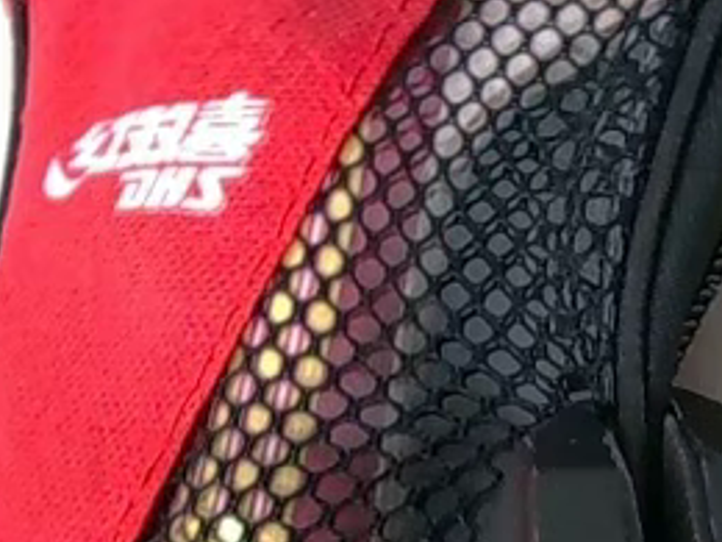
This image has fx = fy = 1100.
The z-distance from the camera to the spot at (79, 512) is 0.12 m.
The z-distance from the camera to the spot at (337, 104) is 0.12 m.
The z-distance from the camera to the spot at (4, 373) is 0.14 m.
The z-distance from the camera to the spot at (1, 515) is 0.13 m.
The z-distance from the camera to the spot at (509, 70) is 0.11 m.
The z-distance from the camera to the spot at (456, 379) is 0.10 m.
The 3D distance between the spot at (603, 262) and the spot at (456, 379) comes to 0.02 m.
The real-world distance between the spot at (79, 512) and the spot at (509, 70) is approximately 0.07 m.
